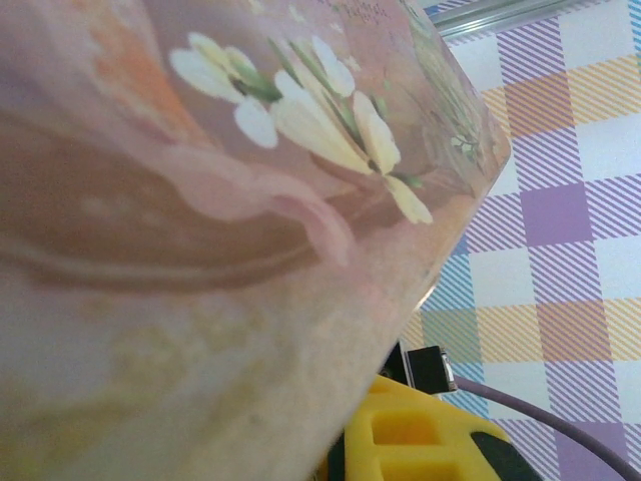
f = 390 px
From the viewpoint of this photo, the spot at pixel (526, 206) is 61.5cm away.
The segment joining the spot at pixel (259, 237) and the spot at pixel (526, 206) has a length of 65.4cm.
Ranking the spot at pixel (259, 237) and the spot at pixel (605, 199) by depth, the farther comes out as the spot at pixel (605, 199).
